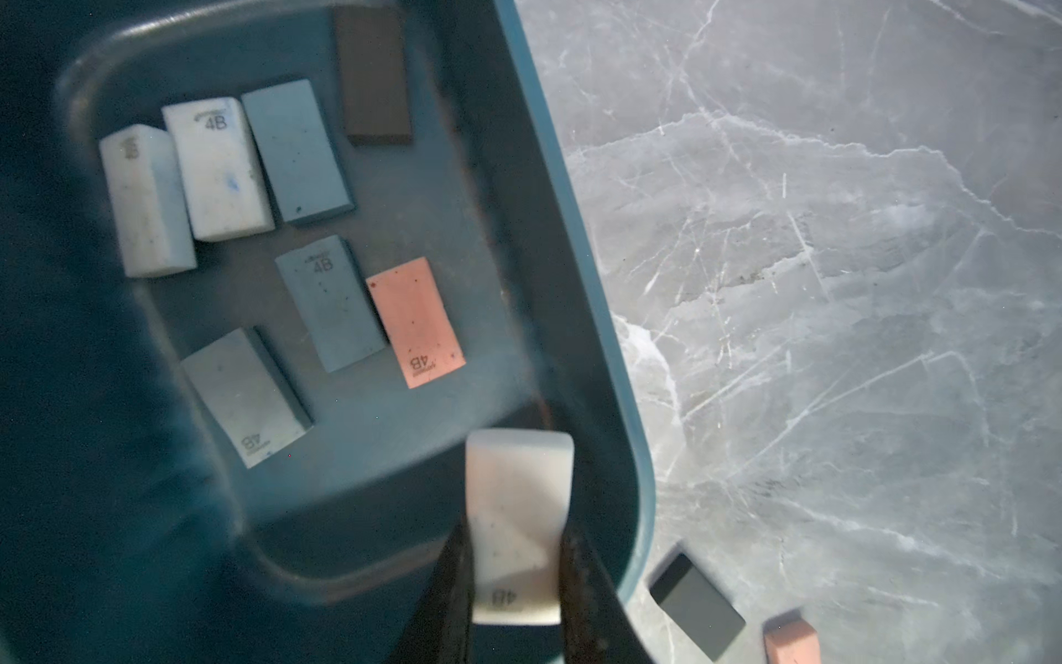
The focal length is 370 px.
<question>For a 1 cm opening, is the light-blue eraser at pixel (311,195) narrow enough? Reply YES or NO.</question>
<answer>NO</answer>
<question>Depth of the light-blue eraser at pixel (311,195) from the viewer, in cm? Round it. Leave out the unit.</question>
<answer>14</answer>
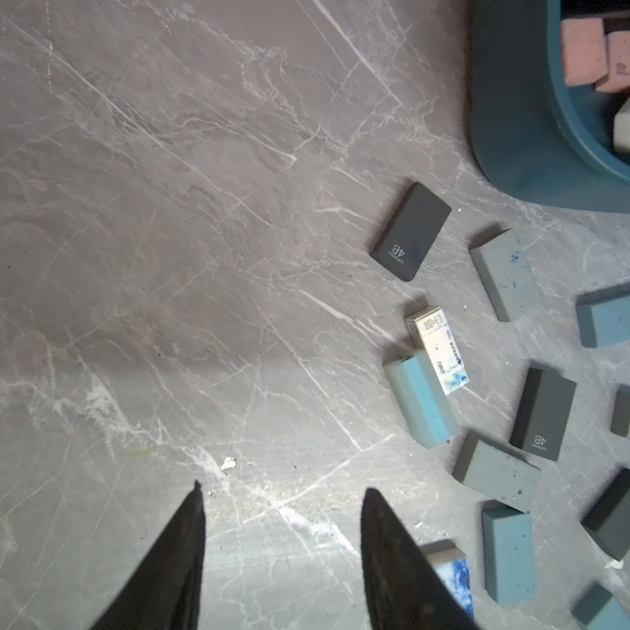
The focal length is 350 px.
<question>For a 6 cm opening, is the dark eraser at pixel (414,226) narrow enough? Reply YES or NO.</question>
<answer>YES</answer>
<question>Depth of the white eraser at pixel (428,322) from the viewer, in cm? Round it. Leave out the unit.</question>
<answer>19</answer>
